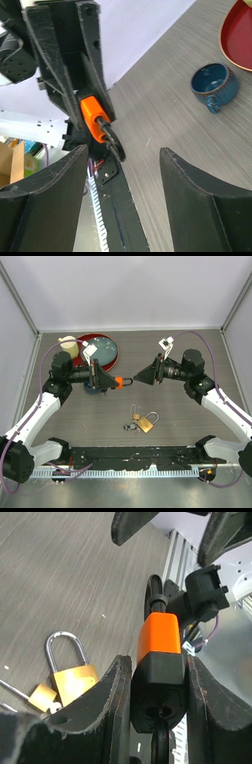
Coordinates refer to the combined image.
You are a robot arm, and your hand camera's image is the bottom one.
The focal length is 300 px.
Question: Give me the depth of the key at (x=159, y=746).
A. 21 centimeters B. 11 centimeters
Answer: B

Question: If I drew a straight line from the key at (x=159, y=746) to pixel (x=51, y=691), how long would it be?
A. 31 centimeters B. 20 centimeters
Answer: A

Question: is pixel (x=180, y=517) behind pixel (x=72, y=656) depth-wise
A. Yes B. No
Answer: A

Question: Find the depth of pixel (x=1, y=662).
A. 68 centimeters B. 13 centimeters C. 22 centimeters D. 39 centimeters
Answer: D

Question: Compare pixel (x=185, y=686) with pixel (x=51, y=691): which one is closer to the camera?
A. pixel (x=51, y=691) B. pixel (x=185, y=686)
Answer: B

